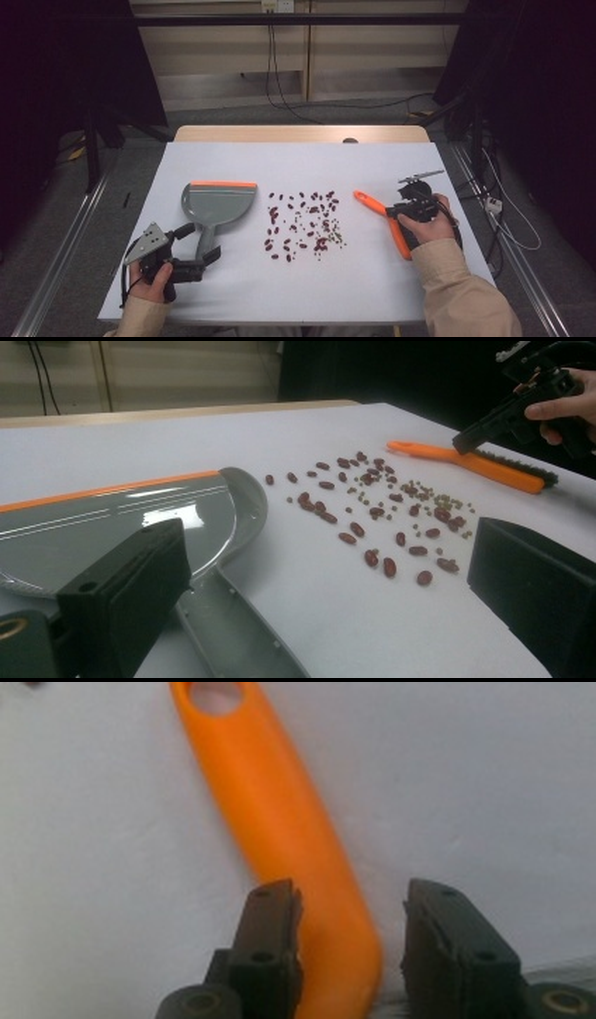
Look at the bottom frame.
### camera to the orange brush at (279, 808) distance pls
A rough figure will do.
Roughly 12 cm

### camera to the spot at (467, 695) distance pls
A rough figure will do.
Roughly 15 cm

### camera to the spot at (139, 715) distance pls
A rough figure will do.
Roughly 16 cm

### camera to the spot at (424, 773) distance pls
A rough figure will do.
Roughly 14 cm

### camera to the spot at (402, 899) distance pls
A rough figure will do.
Roughly 13 cm

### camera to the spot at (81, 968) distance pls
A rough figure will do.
Roughly 13 cm

